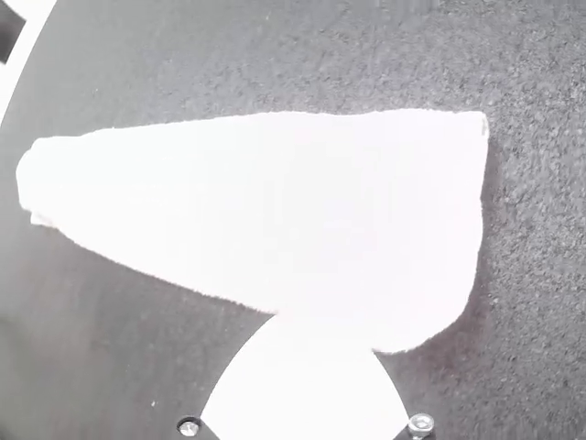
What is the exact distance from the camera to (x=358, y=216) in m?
0.267

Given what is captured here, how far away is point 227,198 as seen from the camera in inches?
12.66

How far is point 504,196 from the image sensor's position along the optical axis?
0.746 ft

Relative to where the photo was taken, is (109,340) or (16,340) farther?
(16,340)

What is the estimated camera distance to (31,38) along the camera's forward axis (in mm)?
711

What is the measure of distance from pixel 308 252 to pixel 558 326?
143 millimetres

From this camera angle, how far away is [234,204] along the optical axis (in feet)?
1.039

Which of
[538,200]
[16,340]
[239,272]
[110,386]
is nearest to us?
[538,200]

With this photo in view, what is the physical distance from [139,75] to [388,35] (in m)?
0.250

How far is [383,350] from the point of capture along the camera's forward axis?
0.786 feet

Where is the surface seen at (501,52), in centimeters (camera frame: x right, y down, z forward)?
(11.2, -9.8, 24.5)

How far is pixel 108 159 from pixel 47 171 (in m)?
0.089

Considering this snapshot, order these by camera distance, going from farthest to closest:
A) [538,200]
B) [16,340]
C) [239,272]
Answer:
[16,340]
[239,272]
[538,200]

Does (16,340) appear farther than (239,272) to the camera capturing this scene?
Yes

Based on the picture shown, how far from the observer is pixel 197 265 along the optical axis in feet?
1.055

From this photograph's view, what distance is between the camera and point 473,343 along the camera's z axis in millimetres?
218

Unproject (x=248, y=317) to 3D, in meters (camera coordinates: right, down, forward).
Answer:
(-0.030, 0.051, 0.291)

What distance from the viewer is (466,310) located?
0.736 ft

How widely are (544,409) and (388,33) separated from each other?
9.18 inches

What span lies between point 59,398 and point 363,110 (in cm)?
34.8

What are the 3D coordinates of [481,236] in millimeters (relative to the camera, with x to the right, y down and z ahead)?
(87, 3, 229)

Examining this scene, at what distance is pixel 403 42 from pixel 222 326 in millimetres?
204

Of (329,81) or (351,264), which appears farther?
(329,81)
